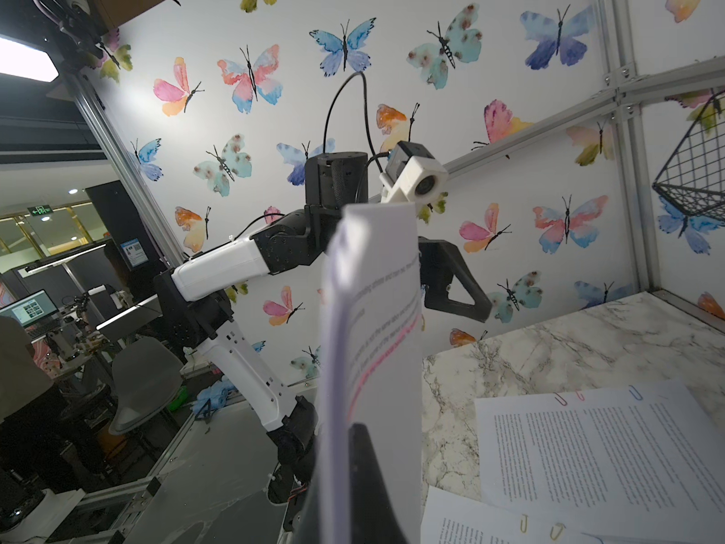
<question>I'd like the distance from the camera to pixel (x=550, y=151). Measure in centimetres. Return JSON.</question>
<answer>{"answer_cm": 68.8}</answer>
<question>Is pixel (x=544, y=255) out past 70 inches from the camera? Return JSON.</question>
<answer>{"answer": false}</answer>
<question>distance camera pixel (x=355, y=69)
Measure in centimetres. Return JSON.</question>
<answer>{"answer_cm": 66.6}</answer>
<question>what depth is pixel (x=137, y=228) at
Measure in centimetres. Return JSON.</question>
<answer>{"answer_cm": 79.4}</answer>
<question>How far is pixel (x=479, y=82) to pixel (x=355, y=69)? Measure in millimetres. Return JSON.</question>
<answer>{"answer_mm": 264}</answer>
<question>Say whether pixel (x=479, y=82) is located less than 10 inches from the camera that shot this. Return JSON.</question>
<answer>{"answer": false}</answer>
